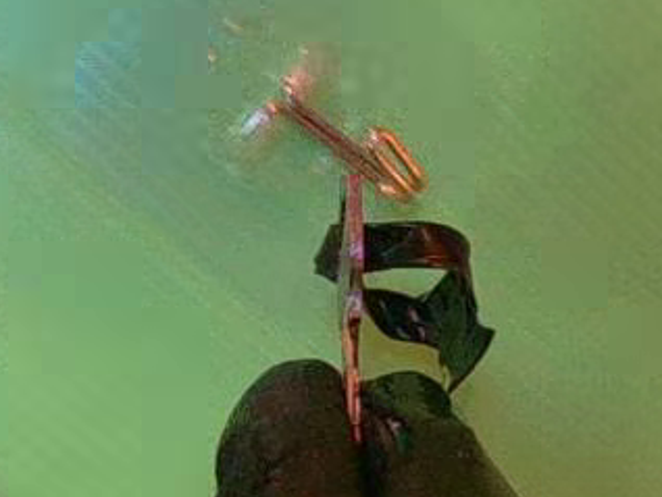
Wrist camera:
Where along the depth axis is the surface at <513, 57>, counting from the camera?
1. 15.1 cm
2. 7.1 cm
1. 15.1 cm
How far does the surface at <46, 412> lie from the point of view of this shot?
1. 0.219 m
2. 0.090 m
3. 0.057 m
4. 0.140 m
4. 0.140 m
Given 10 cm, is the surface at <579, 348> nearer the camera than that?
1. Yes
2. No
2. No
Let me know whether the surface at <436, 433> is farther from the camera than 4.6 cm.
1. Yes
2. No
1. Yes
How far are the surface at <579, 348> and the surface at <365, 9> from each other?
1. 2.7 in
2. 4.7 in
1. 2.7 in
